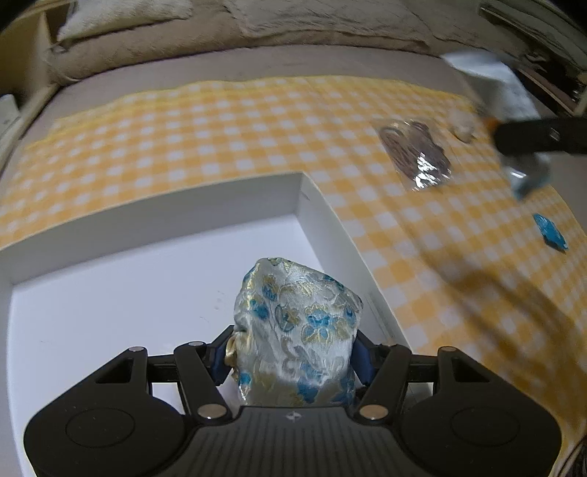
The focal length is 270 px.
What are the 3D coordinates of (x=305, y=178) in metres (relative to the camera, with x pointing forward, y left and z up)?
(0.218, -0.009, 0.073)

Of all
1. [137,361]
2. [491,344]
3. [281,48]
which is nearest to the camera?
[137,361]

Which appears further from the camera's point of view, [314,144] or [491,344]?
[314,144]

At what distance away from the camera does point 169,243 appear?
215 millimetres

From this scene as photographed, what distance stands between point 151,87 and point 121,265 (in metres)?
0.410

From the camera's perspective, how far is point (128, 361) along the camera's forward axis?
3.09 inches

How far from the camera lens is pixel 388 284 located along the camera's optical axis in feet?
0.747

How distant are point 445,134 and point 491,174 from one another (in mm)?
106

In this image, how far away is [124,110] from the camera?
12.82 inches

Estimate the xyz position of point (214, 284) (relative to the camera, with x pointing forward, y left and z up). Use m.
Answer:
(0.202, 0.060, -0.013)

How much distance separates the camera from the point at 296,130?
339 mm

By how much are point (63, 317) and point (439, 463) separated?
25.3 centimetres

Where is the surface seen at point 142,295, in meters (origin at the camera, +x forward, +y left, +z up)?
(0.188, 0.118, -0.021)

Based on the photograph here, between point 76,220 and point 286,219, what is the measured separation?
0.183 metres

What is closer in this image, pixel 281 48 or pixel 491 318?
pixel 491 318

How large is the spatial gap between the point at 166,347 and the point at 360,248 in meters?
0.184

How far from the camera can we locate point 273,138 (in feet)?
1.064

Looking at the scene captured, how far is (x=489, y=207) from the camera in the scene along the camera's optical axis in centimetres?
29.9

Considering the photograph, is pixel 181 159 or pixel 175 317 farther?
pixel 181 159

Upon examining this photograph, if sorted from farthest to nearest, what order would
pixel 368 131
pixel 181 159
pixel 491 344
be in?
pixel 368 131, pixel 181 159, pixel 491 344

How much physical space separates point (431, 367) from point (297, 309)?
60 millimetres

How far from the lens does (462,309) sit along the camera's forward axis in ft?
0.717

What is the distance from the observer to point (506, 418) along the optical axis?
45 millimetres
